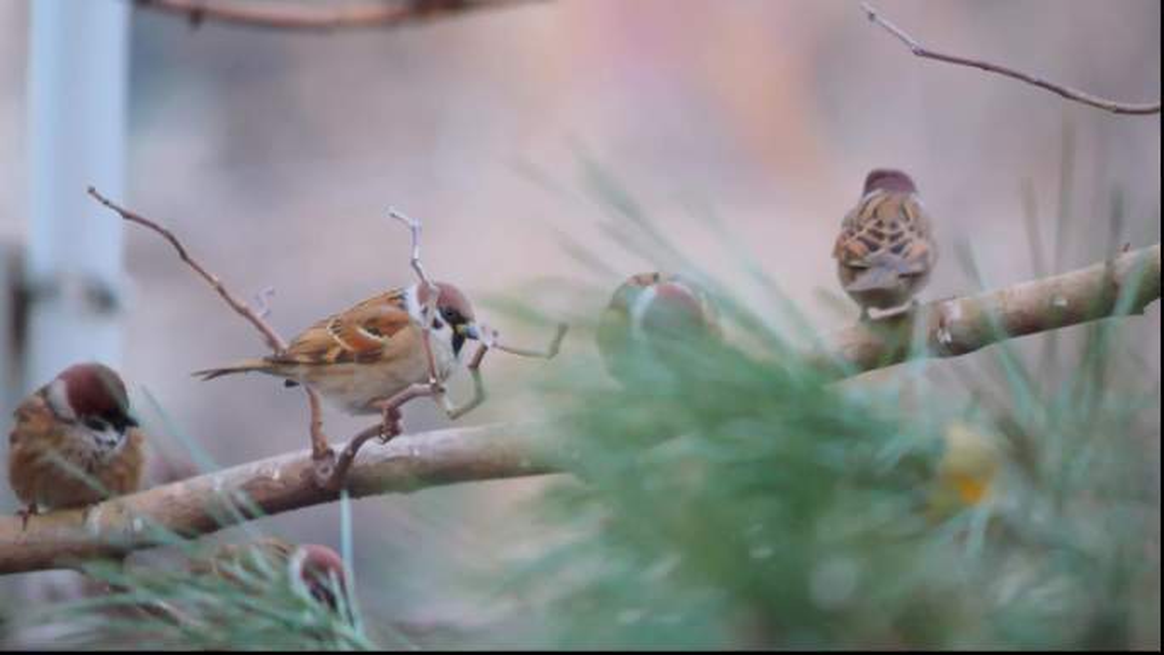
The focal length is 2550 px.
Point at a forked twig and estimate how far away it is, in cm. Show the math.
Position in the image: (242, 310)
Edges: (92, 187), (330, 453)
Size in the image = √((330 − 92)² + (453 − 187)²) = 357 px
Real size ≈ 13.9 cm
Distance from the camera = focal length × real size / size in the image = 2550 × 13.9 / 357 = 99.3 cm
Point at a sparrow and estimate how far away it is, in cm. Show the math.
Position in the image: (371, 347)
Edges: (194, 375), (473, 320)
Size in the image = √((473 − 194)² + (375 − 320)²) = 284 px
Real size ≈ 14.2 cm
Distance from the camera = focal length × real size / size in the image = 2550 × 14.2 / 284 = 127.5 cm
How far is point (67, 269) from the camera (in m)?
1.687
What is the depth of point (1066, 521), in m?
0.658
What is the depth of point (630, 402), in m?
0.675
